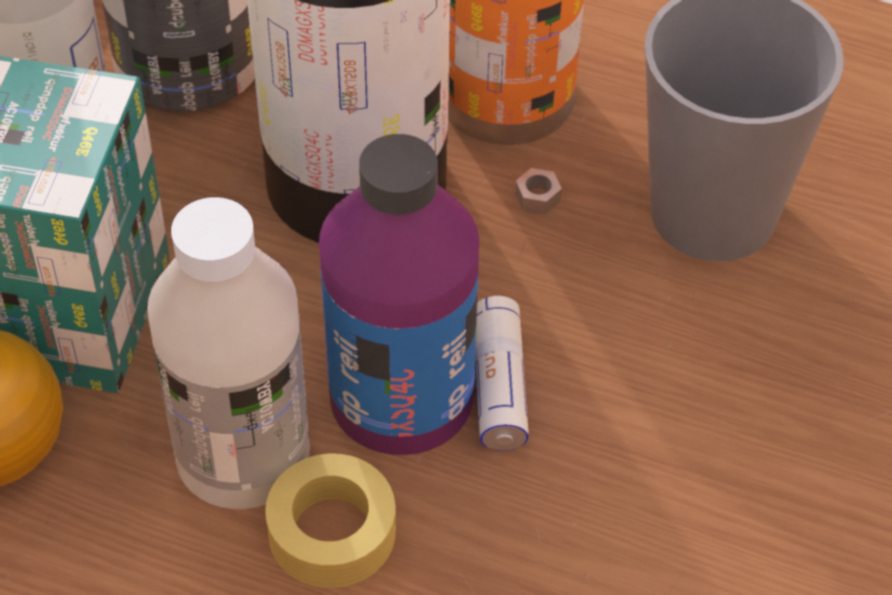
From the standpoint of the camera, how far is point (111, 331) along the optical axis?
0.808 metres

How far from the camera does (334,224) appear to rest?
74.3 centimetres

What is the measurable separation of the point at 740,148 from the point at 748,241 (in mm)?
79

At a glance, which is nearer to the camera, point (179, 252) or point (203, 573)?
point (179, 252)

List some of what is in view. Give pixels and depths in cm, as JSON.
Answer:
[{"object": "cup", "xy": [722, 158], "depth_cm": 81.6}, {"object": "bottle", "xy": [229, 358], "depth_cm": 71.6}]

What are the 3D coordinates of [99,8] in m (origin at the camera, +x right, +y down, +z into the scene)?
(-0.182, -0.152, 0.986)

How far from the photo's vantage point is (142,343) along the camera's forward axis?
85.3cm

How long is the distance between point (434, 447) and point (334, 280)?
4.50 inches

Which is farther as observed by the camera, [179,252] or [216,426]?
[216,426]

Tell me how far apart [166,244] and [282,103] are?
0.319 feet

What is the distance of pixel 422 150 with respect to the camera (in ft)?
2.358

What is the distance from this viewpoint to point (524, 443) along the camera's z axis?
0.815 metres

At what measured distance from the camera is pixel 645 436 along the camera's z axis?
0.825m

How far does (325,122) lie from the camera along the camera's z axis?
820mm

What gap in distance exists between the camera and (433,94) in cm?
83.4

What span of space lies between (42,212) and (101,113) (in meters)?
0.056

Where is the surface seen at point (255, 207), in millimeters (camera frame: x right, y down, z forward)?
(-92, -43, 903)

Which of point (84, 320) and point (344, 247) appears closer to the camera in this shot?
point (344, 247)
